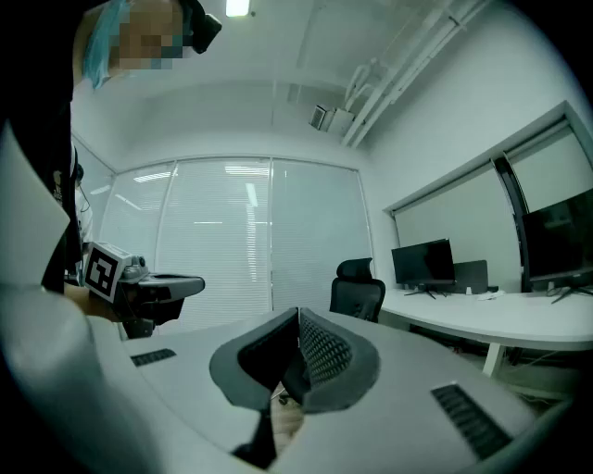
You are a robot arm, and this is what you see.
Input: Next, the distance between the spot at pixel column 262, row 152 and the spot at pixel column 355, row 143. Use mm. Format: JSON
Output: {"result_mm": 1448}
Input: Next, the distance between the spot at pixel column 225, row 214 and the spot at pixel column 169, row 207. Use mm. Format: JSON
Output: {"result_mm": 713}
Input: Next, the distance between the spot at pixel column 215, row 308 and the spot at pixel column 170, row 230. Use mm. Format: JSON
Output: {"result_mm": 947}
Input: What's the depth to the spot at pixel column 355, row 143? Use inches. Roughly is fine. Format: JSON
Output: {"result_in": 74}
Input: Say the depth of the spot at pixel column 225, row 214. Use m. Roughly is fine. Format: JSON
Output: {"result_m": 1.37}
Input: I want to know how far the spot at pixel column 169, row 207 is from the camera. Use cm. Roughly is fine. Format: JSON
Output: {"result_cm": 123}
